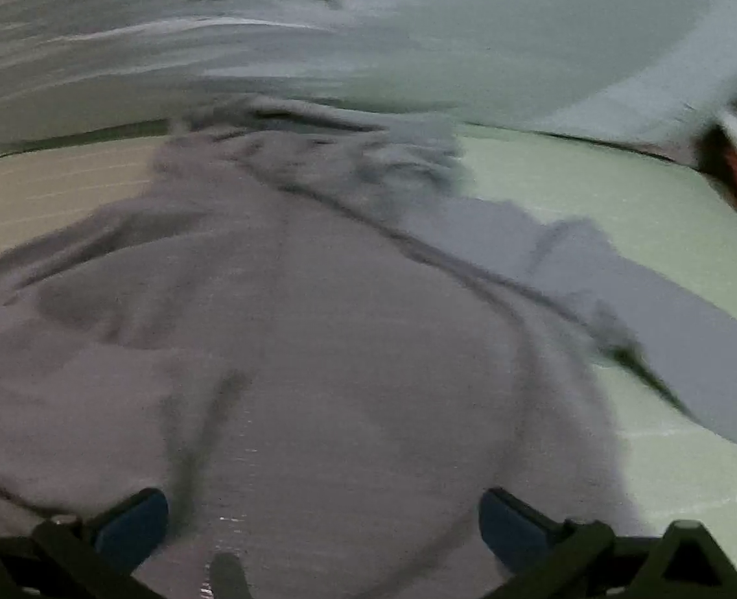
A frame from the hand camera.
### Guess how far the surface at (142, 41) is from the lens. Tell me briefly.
394 mm, roughly.

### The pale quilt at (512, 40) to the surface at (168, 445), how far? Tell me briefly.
Best guess: 484 mm.

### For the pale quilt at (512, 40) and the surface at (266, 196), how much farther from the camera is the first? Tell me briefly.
110 mm more distance.

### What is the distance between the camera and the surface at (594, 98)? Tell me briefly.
The depth is 510 mm.

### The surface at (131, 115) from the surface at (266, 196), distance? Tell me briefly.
My estimate is 259 mm.

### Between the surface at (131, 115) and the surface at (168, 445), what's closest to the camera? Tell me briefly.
Should be the surface at (168, 445).

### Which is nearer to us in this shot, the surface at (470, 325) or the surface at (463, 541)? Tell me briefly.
I'd say the surface at (463, 541).

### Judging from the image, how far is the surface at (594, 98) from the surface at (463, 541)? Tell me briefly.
I'd say 538 mm.

